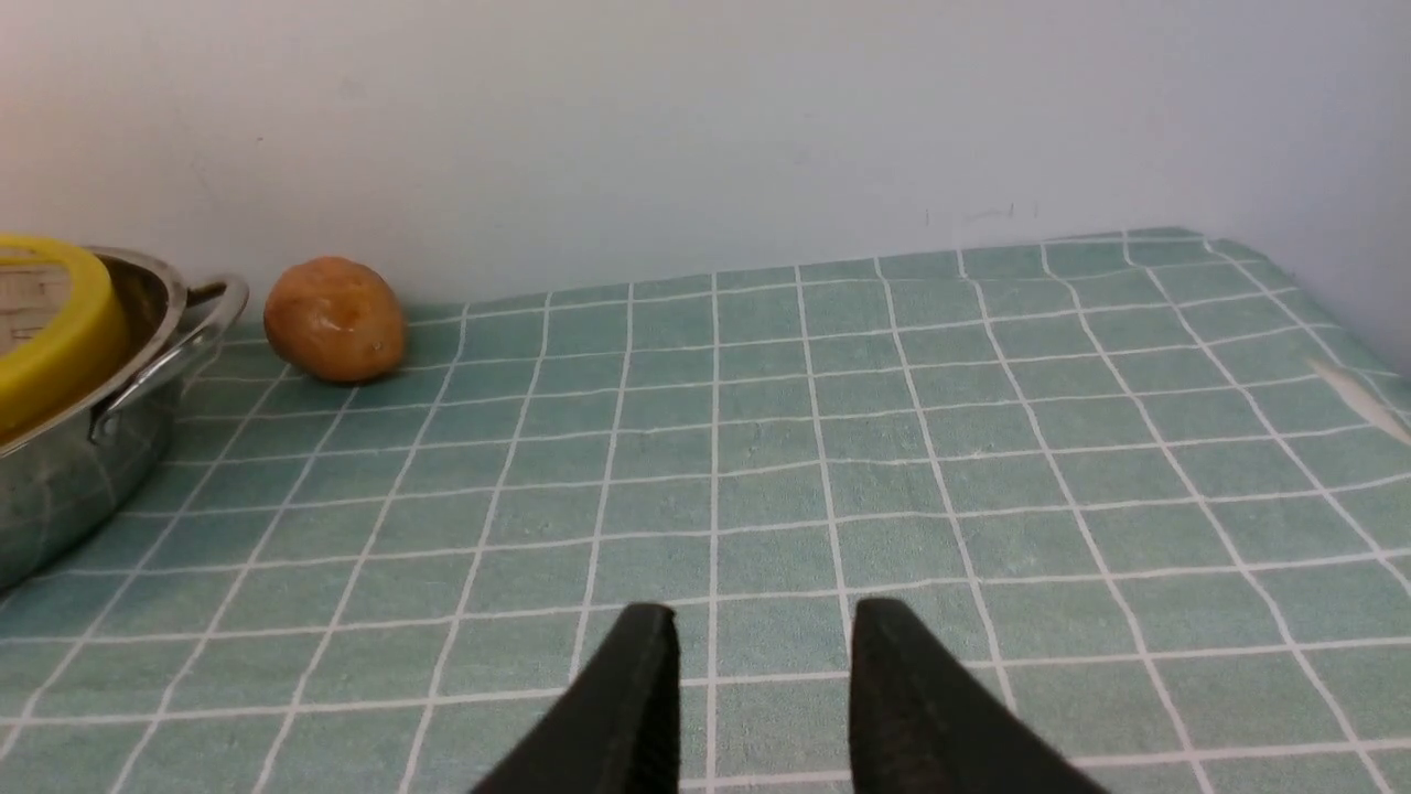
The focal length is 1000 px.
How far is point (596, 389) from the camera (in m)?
0.499
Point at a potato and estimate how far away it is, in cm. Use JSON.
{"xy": [335, 320], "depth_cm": 49.6}
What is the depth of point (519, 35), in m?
0.507
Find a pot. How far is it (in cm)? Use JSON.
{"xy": [65, 463], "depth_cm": 39.2}
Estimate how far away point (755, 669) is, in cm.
32.8
